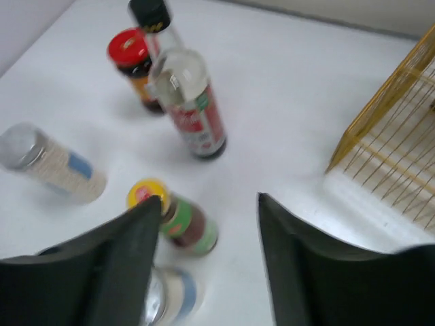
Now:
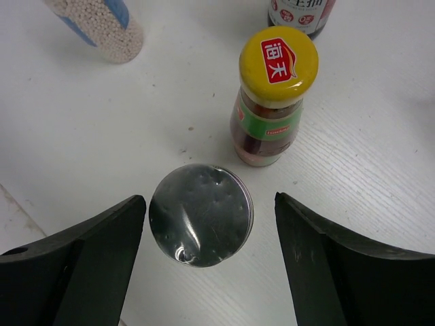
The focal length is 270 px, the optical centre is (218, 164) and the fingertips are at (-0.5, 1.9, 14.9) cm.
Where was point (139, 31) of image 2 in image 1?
[101, 177]
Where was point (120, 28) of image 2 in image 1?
[86, 179]
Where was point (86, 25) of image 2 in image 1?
[62, 183]
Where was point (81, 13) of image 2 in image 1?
[57, 178]
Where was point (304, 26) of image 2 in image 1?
[208, 150]
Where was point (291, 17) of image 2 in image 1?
[197, 146]
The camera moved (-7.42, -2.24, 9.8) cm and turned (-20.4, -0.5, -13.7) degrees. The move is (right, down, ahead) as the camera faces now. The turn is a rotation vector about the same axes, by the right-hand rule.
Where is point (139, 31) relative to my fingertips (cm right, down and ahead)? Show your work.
Match in image 1: (101, 177)
Lens distortion: small
Corrected for the turn = (101, 177) rotated by (20.4, 0.5, 13.7) degrees = (108, 49)
Shift in x = 108 - 139 = -31 px
Pixels from centre = 108 - 218 = -110 px
Depth = (focal length · move right - pixels from centre · move ahead) / shift = (270 · (-7.42) - (-110) · 9.8) / (-31) = (-2003.4 - (-1078)) / (-31) = -925.4 / (-31) = 29.9 cm
Right of the camera ≈ -8.9 cm
Down from the camera ≈ -15.0 cm
Offset = (right, down, depth) - fingertips = (-8.9, -15.0, 29.9) - (-0.5, 1.9, 14.9) = (-8.4, -16.9, 15.0) cm
Between the fingers? no
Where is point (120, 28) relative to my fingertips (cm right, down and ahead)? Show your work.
Match in image 1: (86, 179)
Lens distortion: small
Corrected for the turn = (86, 179) rotated by (20.4, 0.5, 13.7) degrees = (92, 47)
Shift in x = 92 - 120 = -28 px
Pixels from centre = 92 - 218 = -126 px
Depth = (focal length · move right - pixels from centre · move ahead) / shift = (270 · (-7.42) - (-126) · 9.8) / (-28) = (-2003.4 - (-1234.8)) / (-28) = -768.6 / (-28) = 27.4 cm
Right of the camera ≈ -10.1 cm
Down from the camera ≈ -14.0 cm
Offset = (right, down, depth) - fingertips = (-10.1, -14.0, 27.4) - (-0.5, 1.9, 14.9) = (-9.6, -15.9, 12.5) cm
Between the fingers? no
